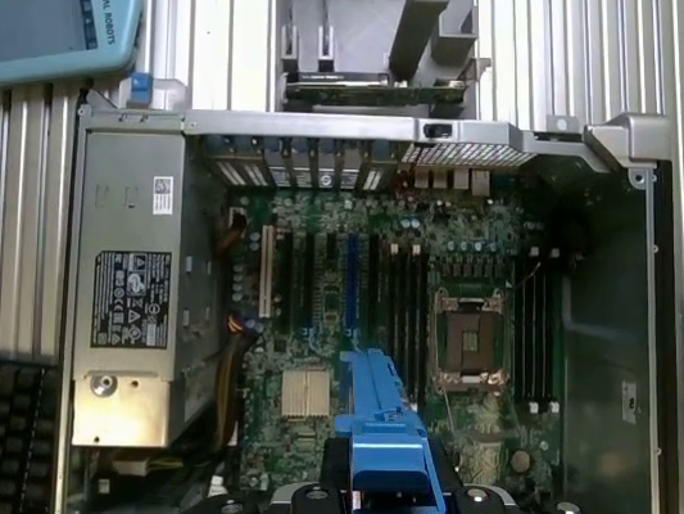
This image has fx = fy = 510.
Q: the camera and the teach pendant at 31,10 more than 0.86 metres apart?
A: Nope.
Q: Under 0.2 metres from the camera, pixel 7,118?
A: Nope.
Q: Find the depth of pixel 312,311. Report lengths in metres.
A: 0.482 metres.
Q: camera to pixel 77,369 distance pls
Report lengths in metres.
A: 0.330 metres.
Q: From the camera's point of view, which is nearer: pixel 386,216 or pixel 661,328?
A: Pixel 661,328.
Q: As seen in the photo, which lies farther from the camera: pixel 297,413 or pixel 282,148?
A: Pixel 297,413.
